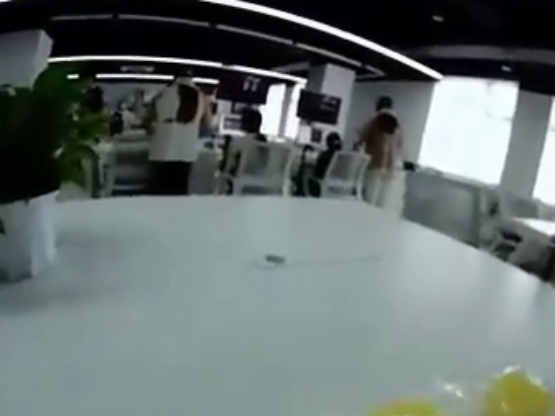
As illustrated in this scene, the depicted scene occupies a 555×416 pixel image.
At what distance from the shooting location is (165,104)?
8.438 feet

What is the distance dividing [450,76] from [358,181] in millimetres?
3453

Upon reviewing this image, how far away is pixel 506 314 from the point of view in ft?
1.682

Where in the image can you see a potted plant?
[10,163]

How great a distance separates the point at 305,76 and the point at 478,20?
403.5cm

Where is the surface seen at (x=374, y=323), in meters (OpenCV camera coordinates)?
(0.134, 0.159, 0.453)

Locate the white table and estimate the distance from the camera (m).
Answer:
(205, 319), 0.418 m

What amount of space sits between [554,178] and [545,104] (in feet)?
3.800

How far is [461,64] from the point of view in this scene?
15.863ft

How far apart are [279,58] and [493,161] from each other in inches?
186.55

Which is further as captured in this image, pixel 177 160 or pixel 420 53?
pixel 420 53

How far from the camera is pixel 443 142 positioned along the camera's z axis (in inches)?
211.74

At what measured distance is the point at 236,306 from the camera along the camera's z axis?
46.1 cm

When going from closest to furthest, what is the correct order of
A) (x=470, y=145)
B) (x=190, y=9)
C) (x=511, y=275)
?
(x=511, y=275)
(x=190, y=9)
(x=470, y=145)

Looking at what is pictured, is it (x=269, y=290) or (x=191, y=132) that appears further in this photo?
(x=191, y=132)

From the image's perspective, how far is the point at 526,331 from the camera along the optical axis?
0.455m

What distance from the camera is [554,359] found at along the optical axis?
36.9 cm

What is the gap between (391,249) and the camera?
32.08 inches

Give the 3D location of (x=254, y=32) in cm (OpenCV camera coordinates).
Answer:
(-48.8, -295.5, 530.4)

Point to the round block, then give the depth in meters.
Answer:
(514, 403), 0.235 meters
